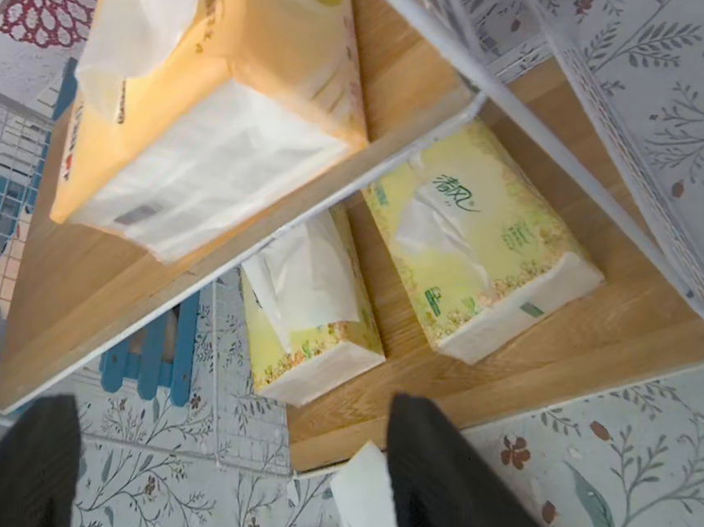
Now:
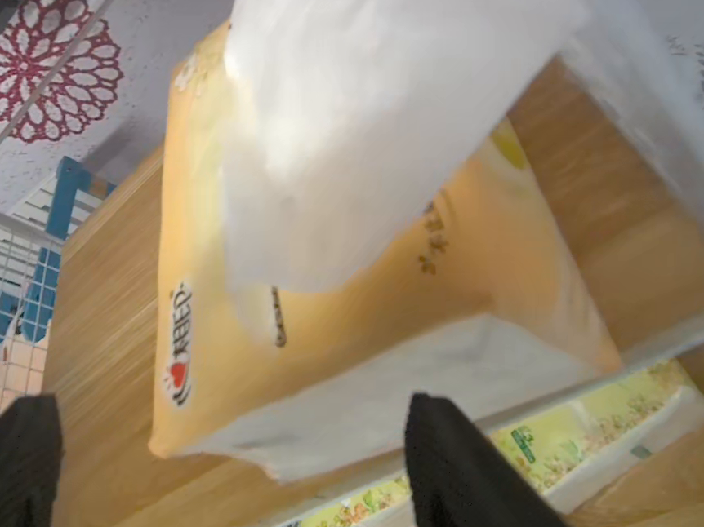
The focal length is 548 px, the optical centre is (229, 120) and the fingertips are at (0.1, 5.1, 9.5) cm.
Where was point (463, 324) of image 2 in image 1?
[218, 86]
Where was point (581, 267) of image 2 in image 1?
[364, 83]
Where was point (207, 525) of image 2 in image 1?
[121, 304]
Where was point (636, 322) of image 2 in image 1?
[391, 118]
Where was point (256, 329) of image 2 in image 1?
[109, 113]
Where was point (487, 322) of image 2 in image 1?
[234, 86]
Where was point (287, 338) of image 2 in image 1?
[124, 116]
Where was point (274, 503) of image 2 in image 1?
[163, 279]
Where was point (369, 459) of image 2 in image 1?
[221, 236]
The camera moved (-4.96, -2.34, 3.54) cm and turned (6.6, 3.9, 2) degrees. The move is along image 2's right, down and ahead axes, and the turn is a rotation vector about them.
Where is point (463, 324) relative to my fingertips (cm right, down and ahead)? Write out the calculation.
Same point in image 1: (218, 86)
Lens distortion: small
Without the rotation = (218, 86) rotated by (-6.6, -3.9, -2) degrees = (180, 150)
Parallax in x = 180 - 463 = -283 px
Pixels from centre = 180 - 229 = -49 px
Depth = (focal length * move right - pixels from centre * move ahead) / parallax = (548 * (-4.96) - (-49) * 3.54) / (-283) = (-2718.08 - (-173.46)) / (-283) = -2544.62 / (-283) = 9.0 cm
Right of the camera: about 3.8 cm
Down from the camera: about 3.1 cm
Offset = (right, down, depth) - fingertips = (3.8, 3.1, 9.0) - (0.1, 5.1, 9.5) = (3.7, -2.0, -0.5) cm
Between the fingers? no
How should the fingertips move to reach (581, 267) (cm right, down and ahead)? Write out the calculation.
Same point in image 1: (364, 83)
Lens distortion: small
Without the rotation = (364, 83) rotated by (-6.6, -3.9, -2) degrees = (325, 142)
Parallax in x = 325 - 581 = -256 px
Pixels from centre = 325 - 229 = 96 px
Depth = (focal length * move right - pixels from centre * move ahead) / parallax = (548 * (-4.96) - 96 * 3.54) / (-256) = (-2718.08 - 339.84) / (-256) = -3057.92 / (-256) = 11.9 cm
Right of the camera: about 7.6 cm
Down from the camera: about 3.0 cm
Offset = (right, down, depth) - fingertips = (7.6, 3.0, 11.9) - (0.1, 5.1, 9.5) = (7.5, -2.1, 2.4) cm
Between the fingers? no
